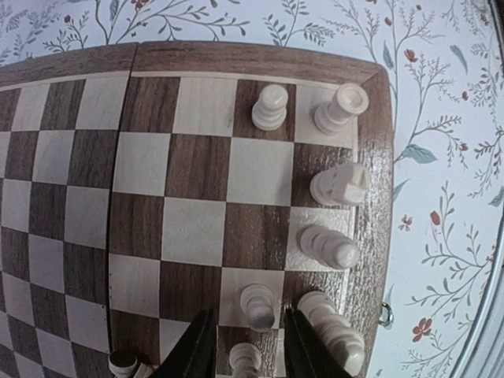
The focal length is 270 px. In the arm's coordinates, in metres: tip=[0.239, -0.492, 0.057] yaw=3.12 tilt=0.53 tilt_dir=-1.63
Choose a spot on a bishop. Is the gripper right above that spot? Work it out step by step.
Bishop: pixel (326, 246)
Going straight down, the gripper lands at: (250, 321)
Offset right in the image: about 0.027 m
Offset up in the image: about 0.030 m
Image right, in the arm's axes = (cos(yaw), sin(yaw)) = (cos(3.12), sin(3.12)) = (-1.000, 0.022)
Image up, in the arm's axes = (-sin(yaw), cos(yaw)) = (-0.022, -1.000)
Move = offset right * image right + offset up * image up = 0.027 * (-1.000, 0.022) + 0.030 * (-0.022, -1.000) = (-0.028, -0.029) m
Target = tip + move = (0.239, -0.492) + (-0.028, -0.029) = (0.211, -0.521) m
Length of the move = sqrt((-0.028)^2 + (-0.029)^2) = 0.040 m
Lined up (within 0.02 m)? 0.040 >= 0.02, so no
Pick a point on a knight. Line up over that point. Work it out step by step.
Knight: pixel (340, 185)
Going straight down, the gripper lands at: (250, 321)
Offset right in the image: about 0.033 m
Offset up in the image: about 0.052 m
Image right, in the arm's axes = (cos(yaw), sin(yaw)) = (cos(3.12), sin(3.12)) = (-1.000, 0.022)
Image up, in the arm's axes = (-sin(yaw), cos(yaw)) = (-0.022, -1.000)
Move = offset right * image right + offset up * image up = 0.033 * (-1.000, 0.022) + 0.052 * (-0.022, -1.000) = (-0.034, -0.051) m
Target = tip + move = (0.239, -0.492) + (-0.034, -0.051) = (0.205, -0.543) m
Length of the move = sqrt((-0.034)^2 + (-0.051)^2) = 0.061 m
Lined up before moving (within 0.02 m)? 0.061 >= 0.02, so no
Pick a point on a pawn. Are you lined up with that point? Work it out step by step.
Pawn: pixel (246, 360)
Going straight down, the gripper lands at: (250, 321)
Offset right in the image: about -0.001 m
Offset up in the image: about -0.028 m
Image right, in the arm's axes = (cos(yaw), sin(yaw)) = (cos(3.12), sin(3.12)) = (-1.000, 0.022)
Image up, in the arm's axes = (-sin(yaw), cos(yaw)) = (-0.022, -1.000)
Move = offset right * image right + offset up * image up = -0.001 * (-1.000, 0.022) + (-0.028) * (-0.022, -1.000) = (0.002, 0.028) m
Target = tip + move = (0.239, -0.492) + (0.002, 0.028) = (0.241, -0.464) m
Length of the move = sqrt(0.002^2 + 0.028^2) = 0.028 m
Lined up (within 0.02 m)? 0.028 >= 0.02, so no
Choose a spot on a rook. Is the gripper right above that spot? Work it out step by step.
Rook: pixel (340, 109)
Going straight down, the gripper lands at: (250, 321)
Offset right in the image: about 0.035 m
Offset up in the image: about 0.082 m
Image right, in the arm's axes = (cos(yaw), sin(yaw)) = (cos(3.12), sin(3.12)) = (-1.000, 0.022)
Image up, in the arm's axes = (-sin(yaw), cos(yaw)) = (-0.022, -1.000)
Move = offset right * image right + offset up * image up = 0.035 * (-1.000, 0.022) + 0.082 * (-0.022, -1.000) = (-0.037, -0.081) m
Target = tip + move = (0.239, -0.492) + (-0.037, -0.081) = (0.202, -0.573) m
Length of the move = sqrt((-0.037)^2 + (-0.081)^2) = 0.089 m
Lined up (within 0.02 m)? 0.089 >= 0.02, so no
